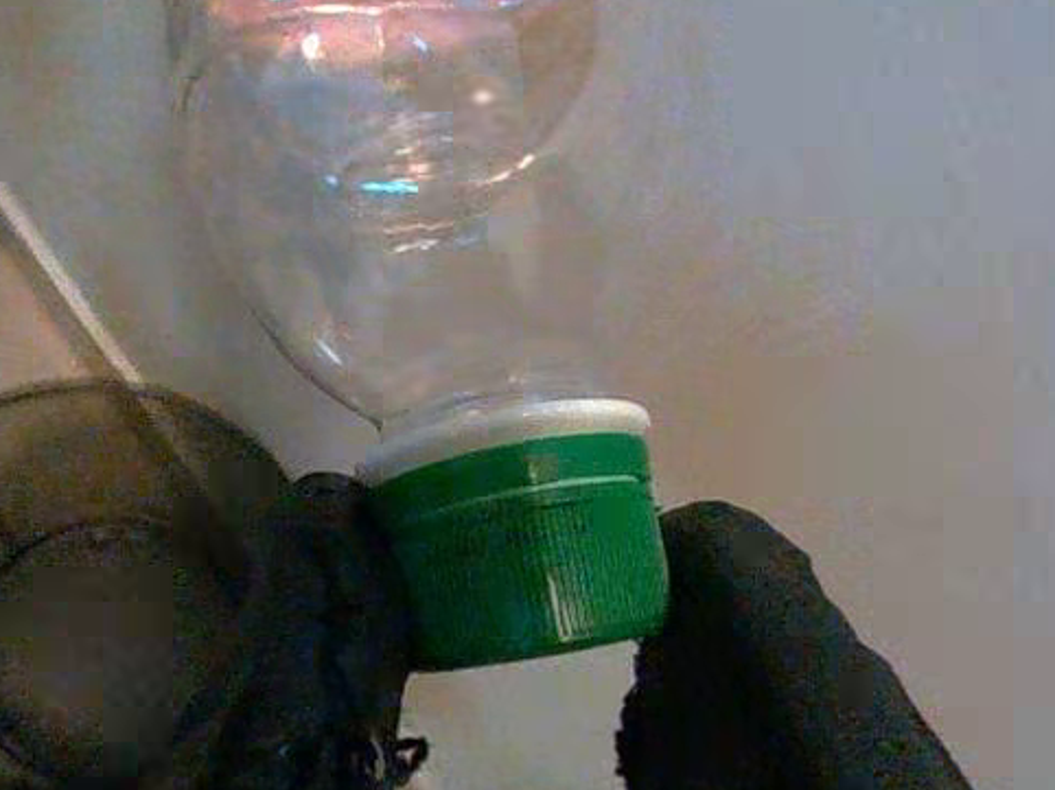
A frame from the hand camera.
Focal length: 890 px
the green cap broader than 0.05 m
Reply YES or NO.
NO.
What distance is the green cap from the camera at?
0.077 m.
